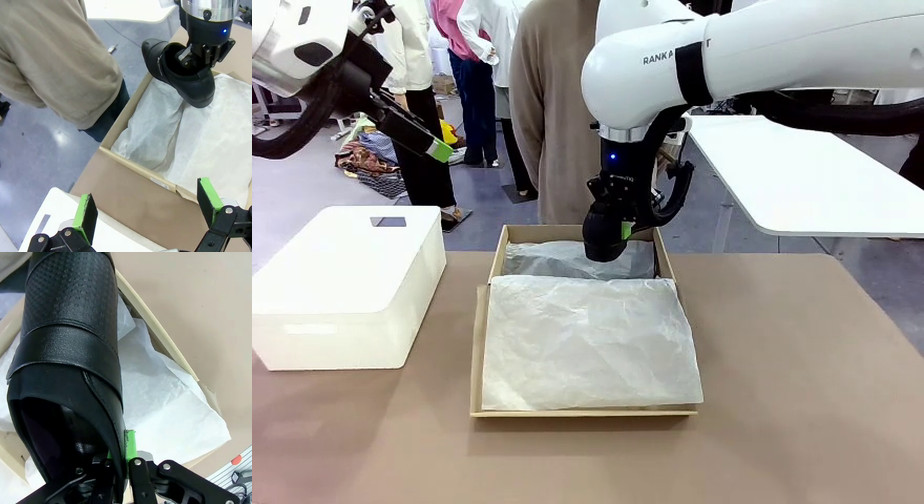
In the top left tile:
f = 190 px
depth at the white tissue paper at pixel (224, 131) (centimetres): 42.7
range the white tissue paper at pixel (224, 131) to the point at (181, 41) (centimetres): 46.3
the black shoe at pixel (188, 79) depth (centimetres): 34.4
